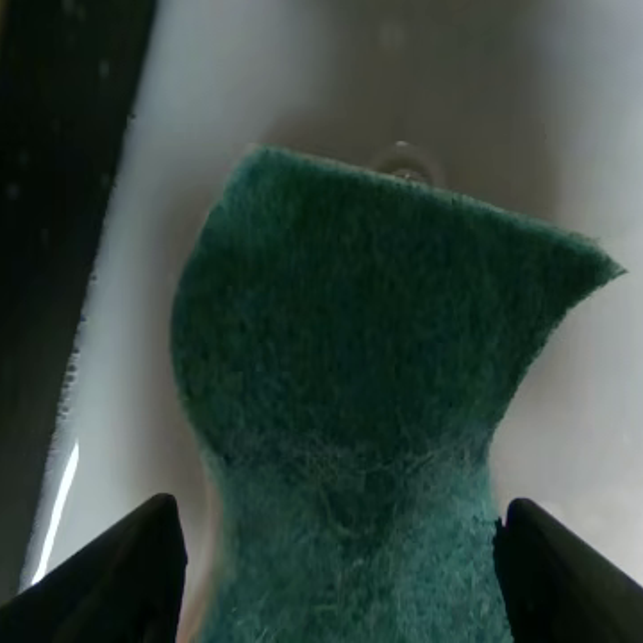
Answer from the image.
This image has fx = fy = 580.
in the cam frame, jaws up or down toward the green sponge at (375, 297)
up

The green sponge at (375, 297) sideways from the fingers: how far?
right by 0.6 centimetres

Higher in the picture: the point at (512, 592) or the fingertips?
the fingertips

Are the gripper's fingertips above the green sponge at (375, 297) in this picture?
no

